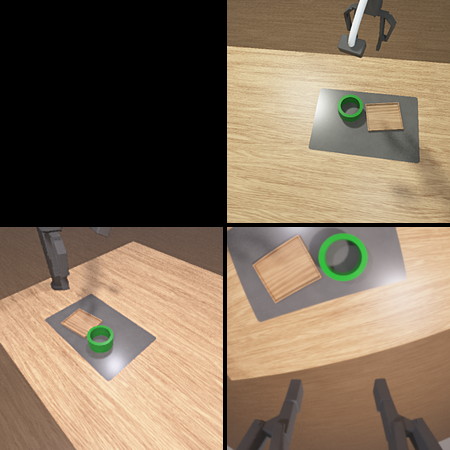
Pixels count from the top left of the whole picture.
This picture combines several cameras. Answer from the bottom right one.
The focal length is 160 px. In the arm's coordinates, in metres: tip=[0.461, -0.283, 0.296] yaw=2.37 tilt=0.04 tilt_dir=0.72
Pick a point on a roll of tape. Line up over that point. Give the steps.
Roll of tape: at (343, 275)
Where the gripper would land: (337, 292)
Gap right in the image ~ 0.013 m
Gap up in the image ~ 0.050 m
Image right, in the arm's axes = (cos(yaw), sin(yaw)) = (cos(2.37), sin(2.37)) = (-0.717, 0.697)
Image up, in the arm's axes = (-sin(yaw), cos(yaw)) = (-0.697, -0.717)
Move = gap right * image right + gap up * image up = 0.013 * (-0.717, 0.697) + 0.050 * (-0.697, -0.717) = (-0.044, -0.027) m
Goal = tip + move = (0.461, -0.283) + (-0.044, -0.027) = (0.417, -0.310) m
Length of the move = sqrt((-0.044)**2 + (-0.027)**2) = 0.052 m
Already lined up (within 0.02 m)? 0.052 >= 0.02, so no
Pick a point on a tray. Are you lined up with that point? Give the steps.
Tray: at (287, 269)
Where the gripper would land: (337, 292)
Gap right in the image ~ -0.119 m
Gap up in the image ~ 0.063 m
Image right, in the arm's axes = (cos(yaw), sin(yaw)) = (cos(2.37), sin(2.37)) = (-0.717, 0.697)
Image up, in the arm's axes = (-sin(yaw), cos(yaw)) = (-0.697, -0.717)
Move = gap right * image right + gap up * image up = -0.119 * (-0.717, 0.697) + 0.063 * (-0.697, -0.717) = (0.041, -0.128) m
Goal = tip + move = (0.461, -0.283) + (0.041, -0.128) = (0.502, -0.411) m
Length of the move = sqrt(0.041**2 + (-0.128)**2) = 0.134 m
Lined up (within 0.02 m)? 0.134 >= 0.02, so no
